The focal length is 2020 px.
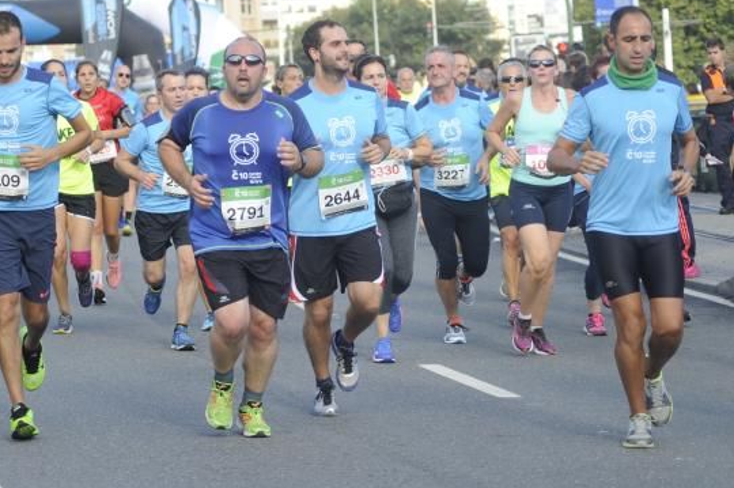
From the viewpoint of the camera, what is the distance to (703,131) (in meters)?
27.0

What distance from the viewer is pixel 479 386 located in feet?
38.3

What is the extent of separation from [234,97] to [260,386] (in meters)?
1.43

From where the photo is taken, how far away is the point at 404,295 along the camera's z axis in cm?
1773

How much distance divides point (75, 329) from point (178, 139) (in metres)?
5.97

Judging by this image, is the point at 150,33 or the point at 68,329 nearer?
the point at 68,329

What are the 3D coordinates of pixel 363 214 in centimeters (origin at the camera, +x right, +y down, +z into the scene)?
(-2, -15, 1041)

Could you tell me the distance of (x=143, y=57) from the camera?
5033cm

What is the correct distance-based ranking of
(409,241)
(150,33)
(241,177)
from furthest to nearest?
(150,33) > (409,241) > (241,177)

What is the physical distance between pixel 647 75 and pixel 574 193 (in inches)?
247

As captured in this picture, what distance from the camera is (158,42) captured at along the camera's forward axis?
47.4 metres

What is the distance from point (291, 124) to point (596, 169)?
153 centimetres

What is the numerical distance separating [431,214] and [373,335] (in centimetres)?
117

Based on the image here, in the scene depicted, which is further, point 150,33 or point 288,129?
point 150,33

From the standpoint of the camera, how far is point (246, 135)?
376 inches

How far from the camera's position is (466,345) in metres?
13.8

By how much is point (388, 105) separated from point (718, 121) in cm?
1242

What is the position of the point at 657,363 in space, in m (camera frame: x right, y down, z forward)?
(1.34, 0.55, 9.41)

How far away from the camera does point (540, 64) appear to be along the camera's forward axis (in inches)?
541

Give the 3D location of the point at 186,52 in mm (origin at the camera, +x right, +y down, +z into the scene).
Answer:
(-4269, -4547, 47711)

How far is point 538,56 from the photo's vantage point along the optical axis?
13806 millimetres

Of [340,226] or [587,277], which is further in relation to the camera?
[587,277]

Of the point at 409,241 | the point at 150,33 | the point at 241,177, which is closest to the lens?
the point at 241,177
